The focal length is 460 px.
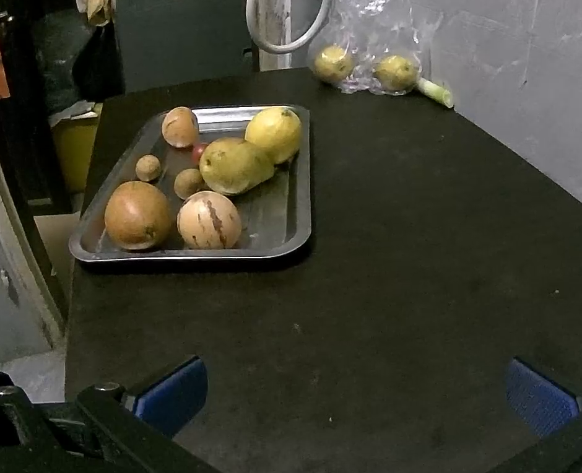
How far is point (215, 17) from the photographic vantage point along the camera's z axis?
1240mm

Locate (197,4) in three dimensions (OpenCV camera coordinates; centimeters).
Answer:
(-28.6, -66.2, 120.0)

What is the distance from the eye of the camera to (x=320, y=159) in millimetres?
487

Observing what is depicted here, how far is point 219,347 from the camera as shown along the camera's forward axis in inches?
11.76

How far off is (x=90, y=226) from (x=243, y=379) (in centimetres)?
21.6

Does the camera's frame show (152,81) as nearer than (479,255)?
No

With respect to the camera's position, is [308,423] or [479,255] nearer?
[308,423]

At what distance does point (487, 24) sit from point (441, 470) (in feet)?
1.593

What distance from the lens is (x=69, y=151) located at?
1.744 meters

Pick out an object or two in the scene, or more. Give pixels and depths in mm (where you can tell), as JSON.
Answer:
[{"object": "green pear", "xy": [234, 166], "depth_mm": 399}, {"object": "metal tray", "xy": [298, 218], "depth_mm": 385}, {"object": "yellow lemon", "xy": [275, 134], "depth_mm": 432}, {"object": "brown round fruit", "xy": [137, 216], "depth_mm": 343}, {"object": "clear plastic bag", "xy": [363, 7]}, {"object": "striped melon", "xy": [210, 221], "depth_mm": 343}]

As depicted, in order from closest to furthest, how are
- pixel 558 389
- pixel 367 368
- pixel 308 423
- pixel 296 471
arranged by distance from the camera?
pixel 558 389 → pixel 296 471 → pixel 308 423 → pixel 367 368

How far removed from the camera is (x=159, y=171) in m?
0.461

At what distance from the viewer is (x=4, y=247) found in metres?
1.014

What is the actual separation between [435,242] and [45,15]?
79.12 inches

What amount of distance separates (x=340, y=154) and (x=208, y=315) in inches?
9.91

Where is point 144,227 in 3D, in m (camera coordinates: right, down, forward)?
(-0.113, -0.007, 0.345)

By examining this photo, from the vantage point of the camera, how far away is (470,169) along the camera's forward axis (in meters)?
0.460

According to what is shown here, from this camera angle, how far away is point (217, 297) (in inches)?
13.24
